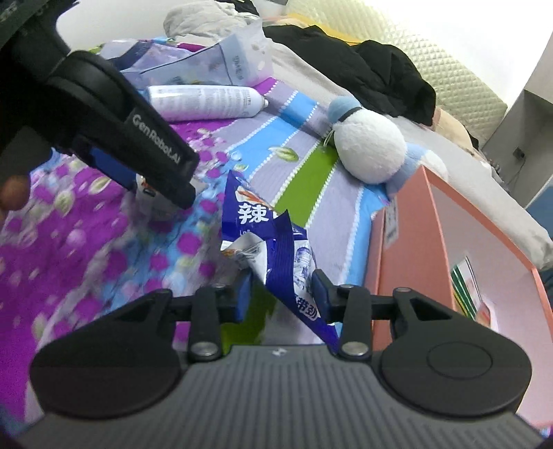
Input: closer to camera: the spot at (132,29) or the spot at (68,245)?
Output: the spot at (68,245)
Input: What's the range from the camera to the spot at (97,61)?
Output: 7 cm
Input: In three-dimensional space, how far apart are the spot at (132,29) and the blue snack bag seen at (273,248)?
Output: 147 cm
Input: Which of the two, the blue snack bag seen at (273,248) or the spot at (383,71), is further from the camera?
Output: the spot at (383,71)
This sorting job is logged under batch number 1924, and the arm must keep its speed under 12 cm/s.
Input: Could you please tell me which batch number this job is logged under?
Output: Batch number 1924
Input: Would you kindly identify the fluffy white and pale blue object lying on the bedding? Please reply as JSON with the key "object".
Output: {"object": "plush toy"}
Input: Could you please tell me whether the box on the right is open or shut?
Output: The box on the right is open.
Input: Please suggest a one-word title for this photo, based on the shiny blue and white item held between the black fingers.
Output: Packet
